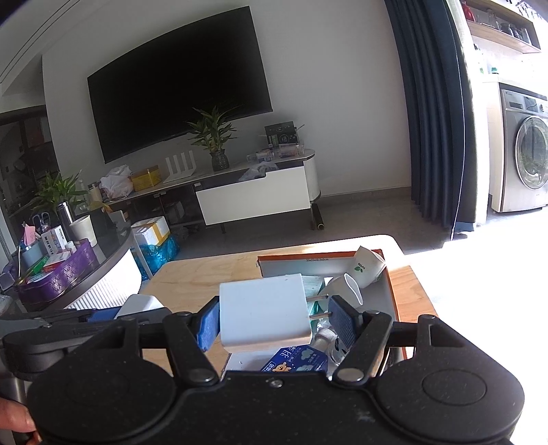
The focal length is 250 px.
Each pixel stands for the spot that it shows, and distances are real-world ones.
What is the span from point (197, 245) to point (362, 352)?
167.4 cm

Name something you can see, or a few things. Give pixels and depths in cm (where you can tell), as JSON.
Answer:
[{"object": "blue tissue pack", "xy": [295, 358], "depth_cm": 27.4}, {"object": "round glass side table", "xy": [116, 242]}, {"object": "white square charger", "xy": [263, 313], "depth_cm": 11.8}]

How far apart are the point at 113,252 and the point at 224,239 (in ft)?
3.276

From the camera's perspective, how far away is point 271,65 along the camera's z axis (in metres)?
1.351

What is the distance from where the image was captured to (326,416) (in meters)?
0.044

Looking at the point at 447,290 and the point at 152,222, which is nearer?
the point at 447,290

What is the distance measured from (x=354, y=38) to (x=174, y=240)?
5.777 feet

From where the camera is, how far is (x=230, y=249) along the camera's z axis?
4.952 ft

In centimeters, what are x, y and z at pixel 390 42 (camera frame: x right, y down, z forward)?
(73.3, -127.2, 114.6)

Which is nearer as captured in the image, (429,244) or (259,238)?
(429,244)

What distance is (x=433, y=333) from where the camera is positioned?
7.6 cm

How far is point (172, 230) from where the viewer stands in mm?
1637

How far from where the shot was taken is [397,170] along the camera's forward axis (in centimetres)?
158.8

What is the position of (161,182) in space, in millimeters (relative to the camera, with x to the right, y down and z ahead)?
(-829, -418, 1681)

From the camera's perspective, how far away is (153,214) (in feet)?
5.161

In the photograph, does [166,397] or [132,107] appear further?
[132,107]

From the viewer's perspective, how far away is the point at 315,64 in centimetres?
131.8

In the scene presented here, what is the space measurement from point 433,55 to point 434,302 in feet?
3.715
